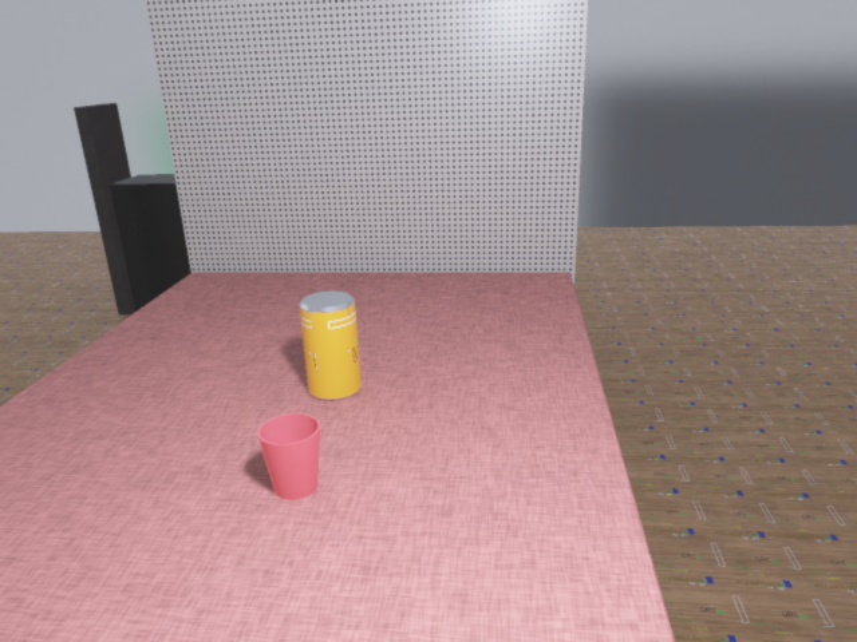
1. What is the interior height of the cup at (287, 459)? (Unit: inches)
~2.3 inches
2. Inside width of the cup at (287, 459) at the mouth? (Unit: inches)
~2.1 inches
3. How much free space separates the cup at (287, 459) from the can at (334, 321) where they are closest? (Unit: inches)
~5.6 inches
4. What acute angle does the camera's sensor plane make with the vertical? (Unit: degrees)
~22 deg
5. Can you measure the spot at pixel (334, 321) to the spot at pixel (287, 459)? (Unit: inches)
~8.2 inches
